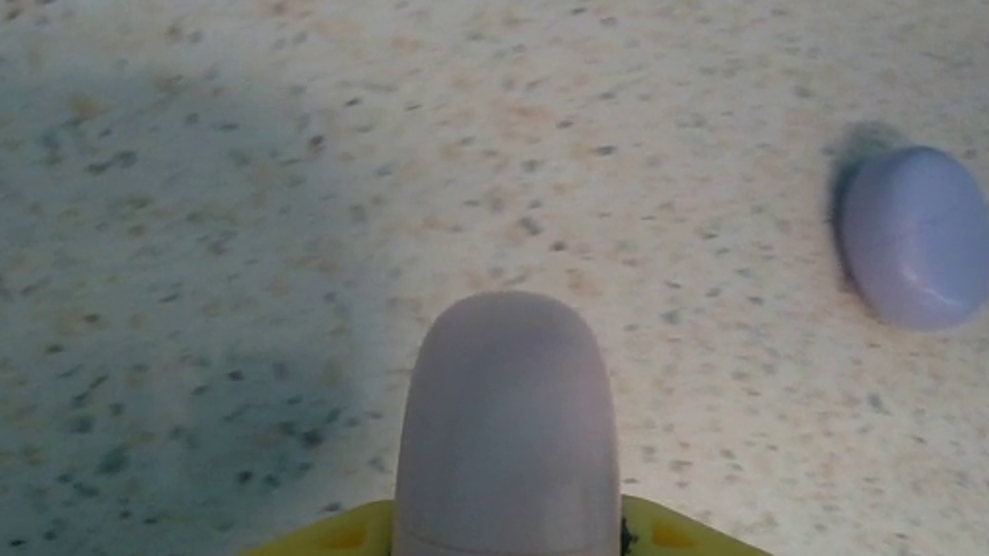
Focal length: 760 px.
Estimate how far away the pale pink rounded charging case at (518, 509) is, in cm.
6.4
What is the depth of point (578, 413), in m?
0.065
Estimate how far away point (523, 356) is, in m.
0.068
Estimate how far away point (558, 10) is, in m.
0.166
